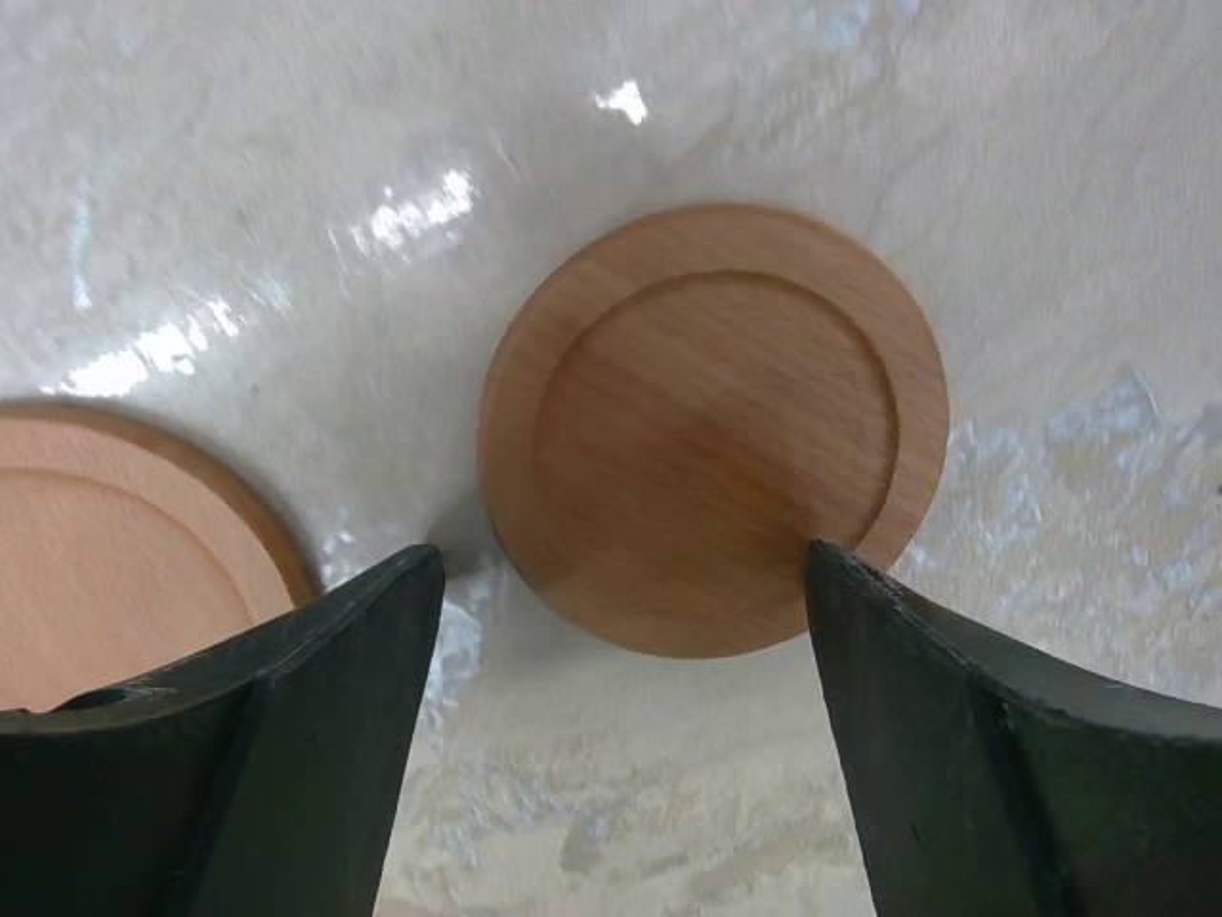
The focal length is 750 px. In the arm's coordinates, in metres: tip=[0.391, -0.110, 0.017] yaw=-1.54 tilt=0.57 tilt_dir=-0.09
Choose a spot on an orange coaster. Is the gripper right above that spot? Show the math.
Orange coaster: pixel (715, 396)
Spot straight below the gripper: (619, 559)
Gap right in the picture ≈ 0.018 m
Gap up in the picture ≈ 0.033 m
Picture right, in the arm's axes = (cos(yaw), sin(yaw)) = (cos(-1.54), sin(-1.54)) = (0.031, -1.000)
Picture up, in the arm's axes = (-sin(yaw), cos(yaw)) = (1.000, 0.031)
Move = gap right × picture right + gap up × picture up = 0.018 × (0.031, -1.000) + 0.033 × (1.000, 0.031) = (0.034, -0.017) m
Goal = tip + move = (0.391, -0.110) + (0.034, -0.017) = (0.425, -0.127) m
Length of the move = √(0.034² + (-0.017)²) = 0.038 m
Lined up (within 0.02 m)? 0.038 ≥ 0.02, so no
